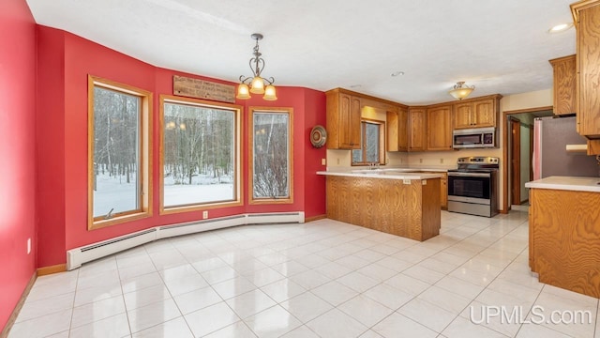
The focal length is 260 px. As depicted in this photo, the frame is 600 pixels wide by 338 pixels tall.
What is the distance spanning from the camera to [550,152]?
3.65 meters

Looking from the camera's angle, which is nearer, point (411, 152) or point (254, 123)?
point (254, 123)

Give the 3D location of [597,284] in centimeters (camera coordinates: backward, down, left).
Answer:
(-218, 96, -249)

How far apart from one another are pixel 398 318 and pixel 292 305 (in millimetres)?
805

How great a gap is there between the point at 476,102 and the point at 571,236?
4.05 metres

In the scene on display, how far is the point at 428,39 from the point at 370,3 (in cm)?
107

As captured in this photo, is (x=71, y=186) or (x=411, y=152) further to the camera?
(x=411, y=152)

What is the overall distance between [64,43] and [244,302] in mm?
3177

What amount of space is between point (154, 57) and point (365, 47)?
270cm

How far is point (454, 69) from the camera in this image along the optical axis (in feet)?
12.5

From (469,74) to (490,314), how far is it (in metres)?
3.53

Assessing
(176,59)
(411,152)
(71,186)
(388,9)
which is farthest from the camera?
(411,152)

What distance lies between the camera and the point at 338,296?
223cm

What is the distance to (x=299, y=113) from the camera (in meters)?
4.78

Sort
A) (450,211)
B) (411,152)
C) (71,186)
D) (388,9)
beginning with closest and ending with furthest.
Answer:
(388,9) < (71,186) < (450,211) < (411,152)

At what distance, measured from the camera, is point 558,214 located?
2.38 m

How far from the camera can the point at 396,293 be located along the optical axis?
7.47 ft

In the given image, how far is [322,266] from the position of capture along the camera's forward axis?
2861 mm

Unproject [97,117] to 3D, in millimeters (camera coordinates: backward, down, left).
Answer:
(-3168, -621, 2457)

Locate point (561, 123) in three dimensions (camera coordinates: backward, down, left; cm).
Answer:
(-356, -62, -356)

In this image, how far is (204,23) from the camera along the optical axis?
2.54 m

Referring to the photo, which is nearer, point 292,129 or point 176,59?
point 176,59

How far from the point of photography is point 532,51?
3.18m
